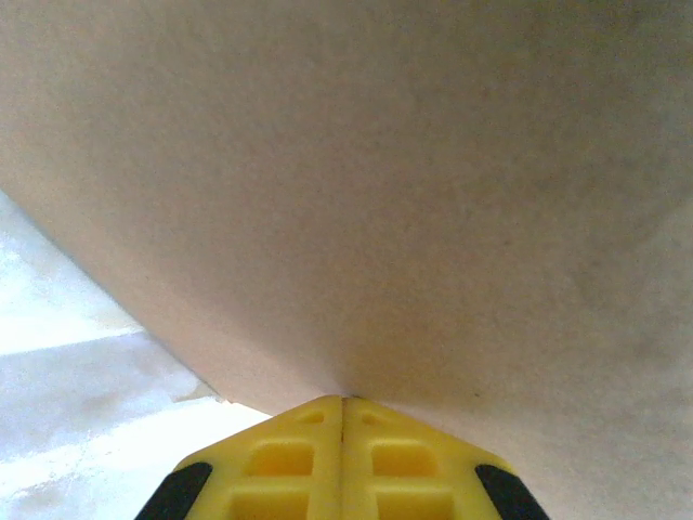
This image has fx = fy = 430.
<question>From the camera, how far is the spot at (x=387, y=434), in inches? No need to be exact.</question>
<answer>About 3 in.</answer>
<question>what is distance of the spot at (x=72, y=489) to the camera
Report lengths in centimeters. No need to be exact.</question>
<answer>About 15 cm.</answer>
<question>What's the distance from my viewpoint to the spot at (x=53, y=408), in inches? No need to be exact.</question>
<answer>About 6 in.</answer>
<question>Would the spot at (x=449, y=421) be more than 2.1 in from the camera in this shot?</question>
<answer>Yes.</answer>
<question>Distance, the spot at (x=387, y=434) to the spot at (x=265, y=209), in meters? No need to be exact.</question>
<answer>About 0.04 m.</answer>
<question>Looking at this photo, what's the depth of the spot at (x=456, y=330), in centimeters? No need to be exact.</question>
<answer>About 6 cm.</answer>
